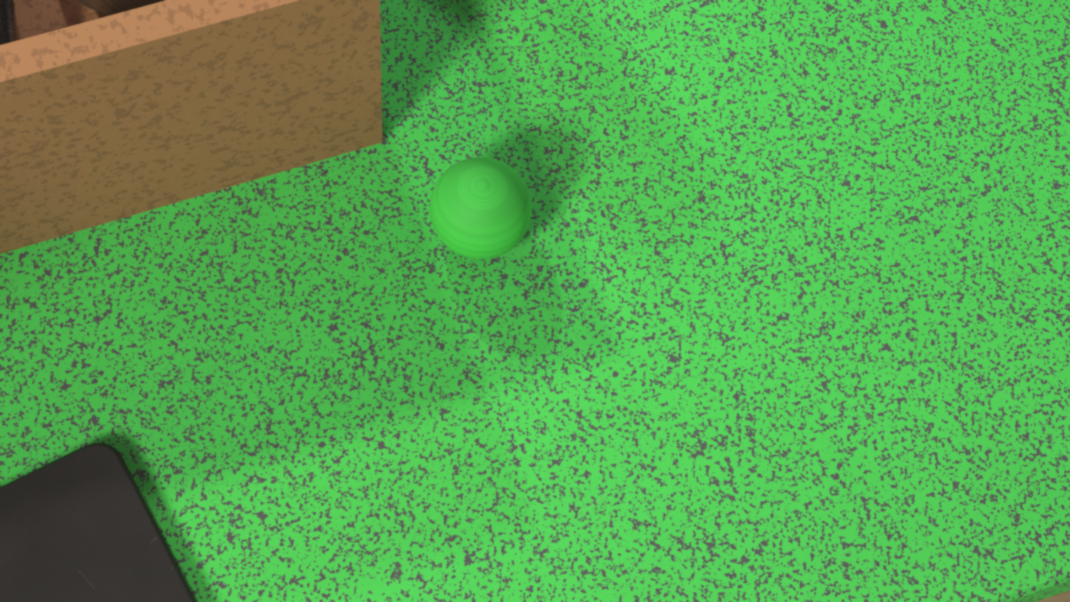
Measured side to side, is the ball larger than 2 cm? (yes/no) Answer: yes
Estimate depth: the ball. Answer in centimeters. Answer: Approximately 71.7 cm.
